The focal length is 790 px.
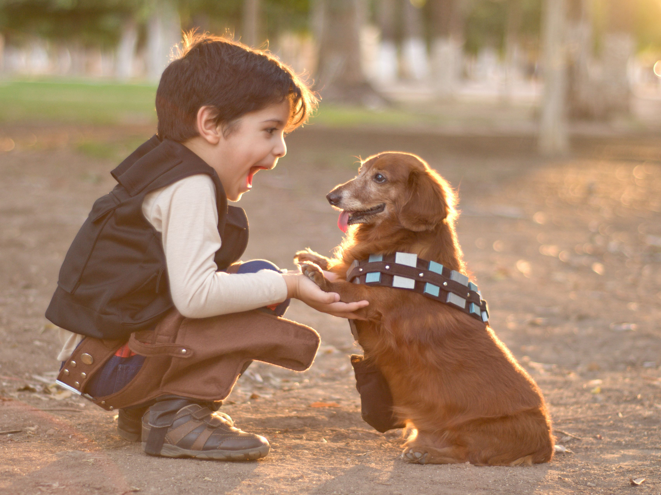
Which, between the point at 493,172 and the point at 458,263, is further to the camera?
the point at 493,172

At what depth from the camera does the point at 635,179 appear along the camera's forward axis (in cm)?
1269

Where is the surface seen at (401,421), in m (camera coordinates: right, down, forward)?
(0.31, 0.75, 3.39)

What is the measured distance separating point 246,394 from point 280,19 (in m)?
35.4

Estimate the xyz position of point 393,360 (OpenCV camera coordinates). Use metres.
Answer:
(0.26, 0.47, 3.28)

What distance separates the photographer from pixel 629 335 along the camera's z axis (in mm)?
5662

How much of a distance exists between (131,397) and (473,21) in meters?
64.1

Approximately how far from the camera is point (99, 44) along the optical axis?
68.2 m

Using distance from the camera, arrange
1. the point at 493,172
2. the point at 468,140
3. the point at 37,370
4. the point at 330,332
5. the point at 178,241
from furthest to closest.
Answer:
the point at 468,140 → the point at 493,172 → the point at 330,332 → the point at 37,370 → the point at 178,241

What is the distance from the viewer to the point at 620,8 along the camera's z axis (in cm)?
2376

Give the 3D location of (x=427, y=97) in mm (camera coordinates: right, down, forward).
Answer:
(4888, -7584, 39798)

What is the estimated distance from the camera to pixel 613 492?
301cm

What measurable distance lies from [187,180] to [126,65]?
57967 mm

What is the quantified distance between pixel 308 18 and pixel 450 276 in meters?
37.8

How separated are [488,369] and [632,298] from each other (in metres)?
3.94

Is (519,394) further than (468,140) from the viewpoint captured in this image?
No

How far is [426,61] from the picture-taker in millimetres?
67404

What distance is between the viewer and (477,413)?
316 centimetres

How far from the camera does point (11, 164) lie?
1091 cm

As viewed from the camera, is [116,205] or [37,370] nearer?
[116,205]

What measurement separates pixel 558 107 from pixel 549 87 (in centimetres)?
49

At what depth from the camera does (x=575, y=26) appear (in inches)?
879

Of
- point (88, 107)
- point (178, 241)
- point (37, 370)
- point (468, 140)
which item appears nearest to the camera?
point (178, 241)
